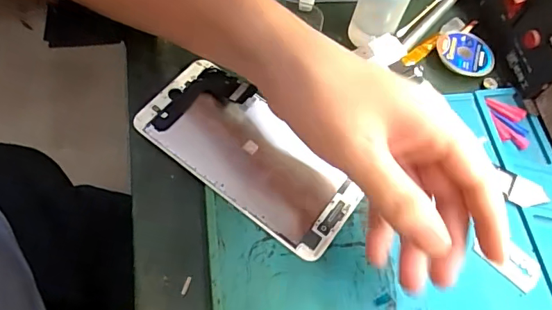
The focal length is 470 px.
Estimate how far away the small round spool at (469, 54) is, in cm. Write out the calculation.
Opposite edges: (437, 54), (493, 54)
Actual size ~ 4.4 cm
Apparent size = 493 - 437 = 56 px
Distance from the camera = focal length * actual size / apparent size = 470 * 4.4 / 56 = 36.9 cm
